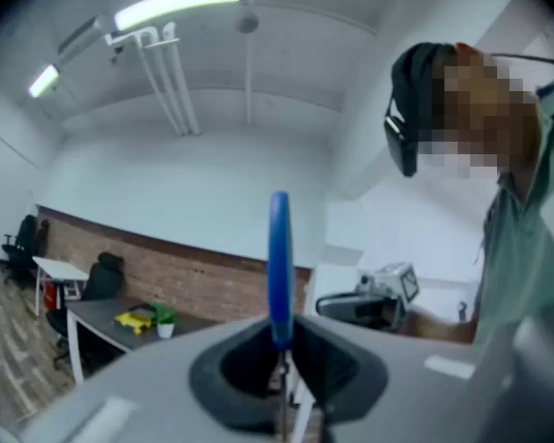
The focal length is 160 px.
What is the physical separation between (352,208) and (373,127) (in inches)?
27.10

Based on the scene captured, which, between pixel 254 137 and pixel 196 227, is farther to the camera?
pixel 254 137

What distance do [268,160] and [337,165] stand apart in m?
0.717

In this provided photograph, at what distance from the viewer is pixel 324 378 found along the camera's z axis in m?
0.058

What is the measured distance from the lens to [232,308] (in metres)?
1.245

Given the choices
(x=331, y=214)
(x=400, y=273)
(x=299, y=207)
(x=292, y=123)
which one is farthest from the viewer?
(x=292, y=123)

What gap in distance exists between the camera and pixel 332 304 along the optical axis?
0.193 metres

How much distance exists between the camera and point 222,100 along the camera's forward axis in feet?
4.962

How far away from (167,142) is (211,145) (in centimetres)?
60.3

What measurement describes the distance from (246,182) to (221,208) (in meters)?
0.362

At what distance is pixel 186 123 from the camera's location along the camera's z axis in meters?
1.563

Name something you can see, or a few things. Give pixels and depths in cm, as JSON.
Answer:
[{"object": "handles", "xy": [280, 267], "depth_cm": 7.8}]

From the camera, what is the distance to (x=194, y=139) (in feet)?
5.417

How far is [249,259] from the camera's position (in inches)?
55.62

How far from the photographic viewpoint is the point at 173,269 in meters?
1.291

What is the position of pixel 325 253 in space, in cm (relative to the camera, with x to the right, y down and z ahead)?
(40.4, 25.9, 123.8)

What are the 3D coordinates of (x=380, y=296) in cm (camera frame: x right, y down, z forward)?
(17.6, 12.5, 21.6)

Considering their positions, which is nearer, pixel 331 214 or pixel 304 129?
pixel 331 214
